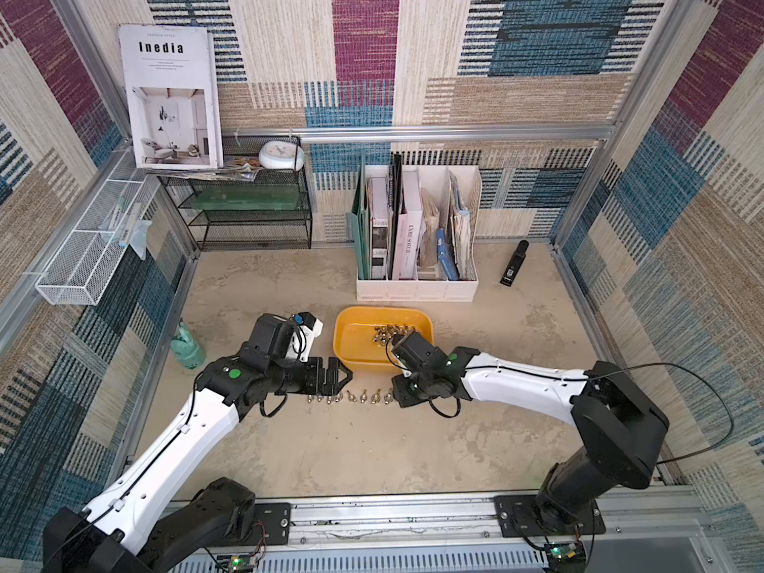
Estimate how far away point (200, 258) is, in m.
1.211
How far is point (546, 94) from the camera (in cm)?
90.9
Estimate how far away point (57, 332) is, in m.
0.723
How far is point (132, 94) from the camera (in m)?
0.781
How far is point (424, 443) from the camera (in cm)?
85.2
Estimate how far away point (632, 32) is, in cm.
80.8
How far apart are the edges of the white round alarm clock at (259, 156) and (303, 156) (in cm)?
10.1
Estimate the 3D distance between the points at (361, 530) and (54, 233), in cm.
80.6
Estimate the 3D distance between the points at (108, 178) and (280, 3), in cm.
50.9
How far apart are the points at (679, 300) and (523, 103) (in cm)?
55.9
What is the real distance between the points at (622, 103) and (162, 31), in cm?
102.8
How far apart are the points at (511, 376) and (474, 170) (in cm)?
65.3
